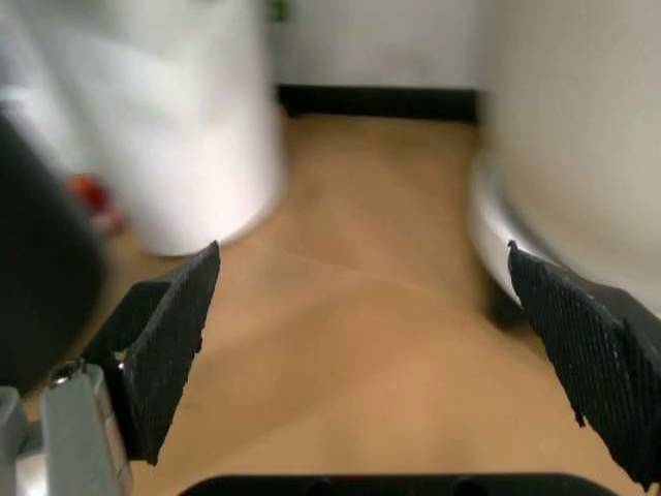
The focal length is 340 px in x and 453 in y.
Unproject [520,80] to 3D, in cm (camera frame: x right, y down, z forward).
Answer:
(20.7, -13.6, 35.7)

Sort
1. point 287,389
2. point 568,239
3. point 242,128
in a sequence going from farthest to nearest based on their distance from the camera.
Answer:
1. point 242,128
2. point 287,389
3. point 568,239

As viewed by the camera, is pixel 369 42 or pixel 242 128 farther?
pixel 369 42

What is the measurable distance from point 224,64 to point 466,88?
0.556m

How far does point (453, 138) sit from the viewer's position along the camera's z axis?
760 millimetres

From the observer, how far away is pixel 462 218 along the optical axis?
0.596m

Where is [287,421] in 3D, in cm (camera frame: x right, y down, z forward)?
(-5.1, 16.7, 43.3)

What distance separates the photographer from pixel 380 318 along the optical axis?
1.637ft

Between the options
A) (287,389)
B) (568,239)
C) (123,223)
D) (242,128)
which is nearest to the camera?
(568,239)

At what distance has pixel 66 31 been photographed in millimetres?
483

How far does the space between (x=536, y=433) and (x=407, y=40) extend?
0.681 m

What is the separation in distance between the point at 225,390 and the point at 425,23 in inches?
28.13

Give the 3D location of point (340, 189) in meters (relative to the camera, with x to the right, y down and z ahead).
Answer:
(0.028, -0.094, 0.713)

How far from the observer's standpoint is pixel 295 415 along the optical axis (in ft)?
1.426

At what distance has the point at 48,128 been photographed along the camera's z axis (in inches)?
29.38

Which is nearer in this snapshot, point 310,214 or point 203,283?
point 203,283

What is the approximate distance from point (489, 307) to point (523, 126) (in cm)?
19.9

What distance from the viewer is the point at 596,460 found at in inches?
13.58

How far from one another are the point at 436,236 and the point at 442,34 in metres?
0.399

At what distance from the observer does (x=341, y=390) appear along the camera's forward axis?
1.461ft

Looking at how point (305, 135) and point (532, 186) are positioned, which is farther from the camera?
point (305, 135)

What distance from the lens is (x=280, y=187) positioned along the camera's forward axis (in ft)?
2.437

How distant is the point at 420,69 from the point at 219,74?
50.0 cm
